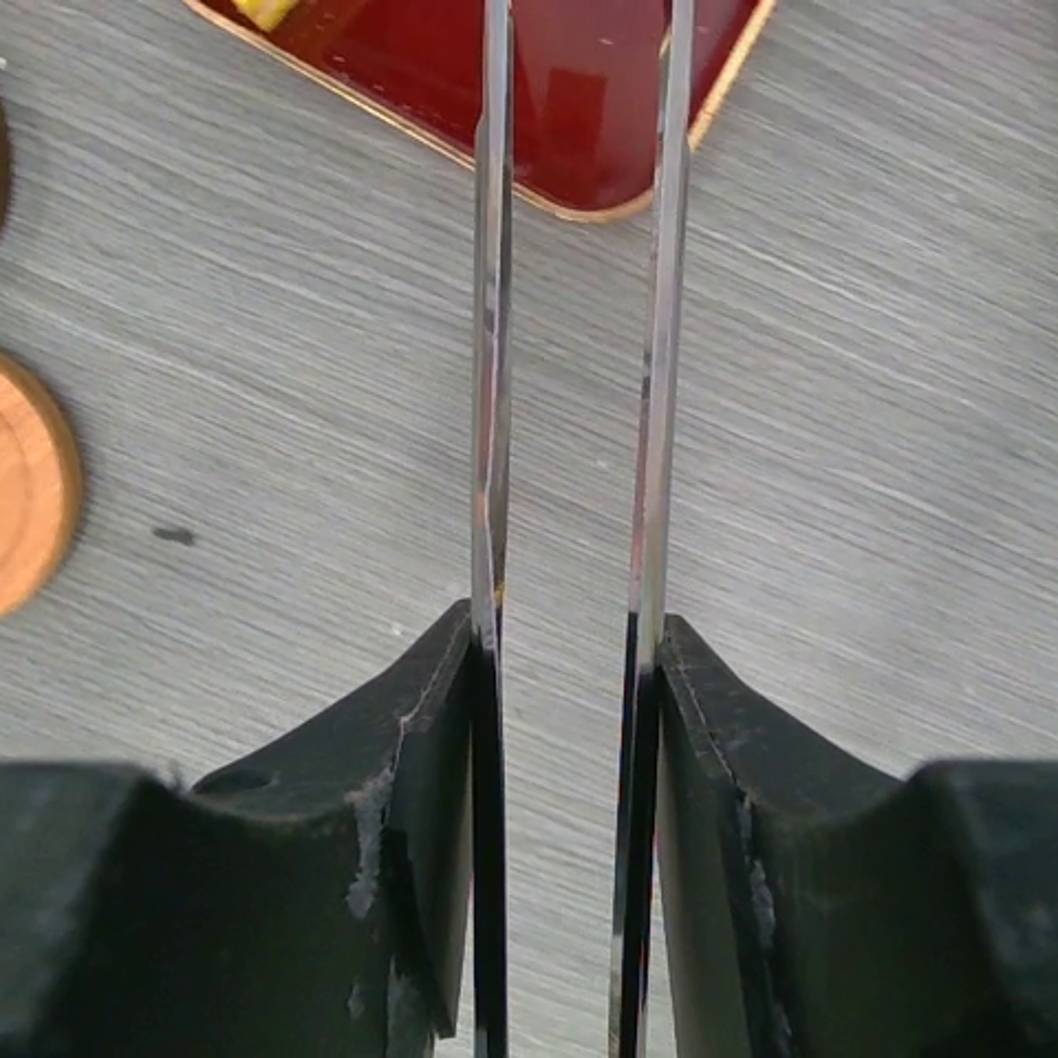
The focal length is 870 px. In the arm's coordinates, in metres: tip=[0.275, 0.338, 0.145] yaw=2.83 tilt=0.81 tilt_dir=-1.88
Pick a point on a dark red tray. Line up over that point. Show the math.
Dark red tray: pixel (400, 56)
Going straight down, the gripper lands at: (573, 556)
Gap right in the picture ≈ -0.053 m
Gap up in the picture ≈ 0.152 m
Picture right, in the arm's axes = (cos(yaw), sin(yaw)) = (cos(2.83), sin(2.83)) = (-0.952, 0.307)
Picture up, in the arm's axes = (-sin(yaw), cos(yaw)) = (-0.307, -0.952)
Move = gap right * picture right + gap up * picture up = -0.053 * (-0.952, 0.307) + 0.152 * (-0.307, -0.952) = (0.004, -0.161) m
Target = tip + move = (0.275, 0.338) + (0.004, -0.161) = (0.279, 0.177) m
Length of the move = sqrt(0.004^2 + (-0.161)^2) = 0.161 m
Lined up already (within 0.02 m)? 0.161 >= 0.02, so no
